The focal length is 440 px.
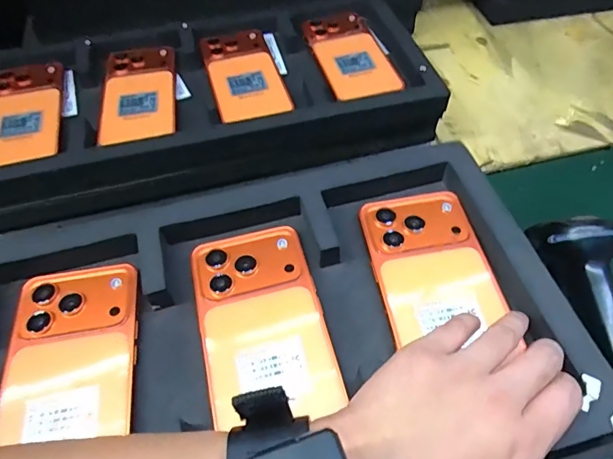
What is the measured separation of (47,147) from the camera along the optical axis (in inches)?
17.19

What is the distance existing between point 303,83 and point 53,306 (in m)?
0.334

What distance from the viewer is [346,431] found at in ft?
0.610

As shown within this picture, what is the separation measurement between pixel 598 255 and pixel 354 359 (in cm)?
24.0

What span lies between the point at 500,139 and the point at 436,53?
0.584 ft

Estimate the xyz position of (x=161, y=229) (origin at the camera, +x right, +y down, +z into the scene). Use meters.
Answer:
(-0.099, 0.001, 0.306)

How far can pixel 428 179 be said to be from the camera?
343 millimetres

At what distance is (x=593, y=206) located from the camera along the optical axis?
473mm

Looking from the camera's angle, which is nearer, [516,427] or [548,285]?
[516,427]

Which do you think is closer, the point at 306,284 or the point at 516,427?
the point at 516,427

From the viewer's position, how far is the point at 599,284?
347 millimetres

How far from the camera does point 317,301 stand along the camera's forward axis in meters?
0.285

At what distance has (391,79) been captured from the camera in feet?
1.602

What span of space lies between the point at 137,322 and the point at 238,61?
0.338m

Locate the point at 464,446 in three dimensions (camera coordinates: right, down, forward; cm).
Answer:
(6.6, 9.1, 17.7)

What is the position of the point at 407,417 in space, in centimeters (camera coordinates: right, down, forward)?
(4.4, 8.2, 18.5)

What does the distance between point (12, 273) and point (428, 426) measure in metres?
0.281

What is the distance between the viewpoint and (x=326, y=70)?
1.628 feet

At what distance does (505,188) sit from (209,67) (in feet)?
1.151

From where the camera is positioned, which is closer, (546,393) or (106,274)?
(546,393)

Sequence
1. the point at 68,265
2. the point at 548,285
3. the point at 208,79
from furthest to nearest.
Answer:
the point at 208,79 > the point at 68,265 > the point at 548,285

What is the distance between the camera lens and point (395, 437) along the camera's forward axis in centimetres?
17.8

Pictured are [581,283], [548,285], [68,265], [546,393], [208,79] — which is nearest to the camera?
[546,393]
